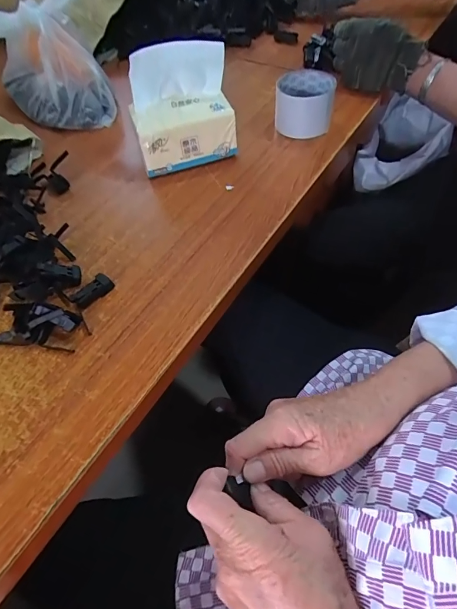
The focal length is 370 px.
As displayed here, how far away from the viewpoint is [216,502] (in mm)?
231

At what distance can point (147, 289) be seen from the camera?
0.416m

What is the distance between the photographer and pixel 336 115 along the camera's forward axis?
59.3 cm

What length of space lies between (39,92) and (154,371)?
1.750ft

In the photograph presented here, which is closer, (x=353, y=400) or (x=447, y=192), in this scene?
(x=353, y=400)

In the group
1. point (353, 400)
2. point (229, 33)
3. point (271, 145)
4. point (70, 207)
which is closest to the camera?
point (353, 400)

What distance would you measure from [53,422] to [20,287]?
0.161 m

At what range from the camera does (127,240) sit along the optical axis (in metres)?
0.463

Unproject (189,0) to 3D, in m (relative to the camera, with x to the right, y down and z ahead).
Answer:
(-0.076, -0.602, 0.739)

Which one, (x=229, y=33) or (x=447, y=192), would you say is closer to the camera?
(x=447, y=192)

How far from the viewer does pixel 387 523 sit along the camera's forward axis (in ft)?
0.721

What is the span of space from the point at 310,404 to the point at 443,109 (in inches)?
21.27

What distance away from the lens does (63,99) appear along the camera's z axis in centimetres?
58.4

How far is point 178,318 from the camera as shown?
0.393 metres

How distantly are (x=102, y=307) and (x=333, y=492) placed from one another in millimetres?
287

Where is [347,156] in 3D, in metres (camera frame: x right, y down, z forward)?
(0.231, -0.287, 0.725)

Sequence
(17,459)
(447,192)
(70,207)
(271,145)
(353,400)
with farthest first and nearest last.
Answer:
1. (447,192)
2. (271,145)
3. (70,207)
4. (17,459)
5. (353,400)

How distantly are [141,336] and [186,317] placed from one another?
0.051 m

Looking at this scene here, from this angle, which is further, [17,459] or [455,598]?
[17,459]

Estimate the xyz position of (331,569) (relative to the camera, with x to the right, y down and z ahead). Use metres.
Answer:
(0.062, 0.159, 0.223)

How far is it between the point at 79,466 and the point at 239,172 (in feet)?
1.360

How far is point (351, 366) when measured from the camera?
16.77 inches

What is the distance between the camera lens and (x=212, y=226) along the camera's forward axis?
470 millimetres
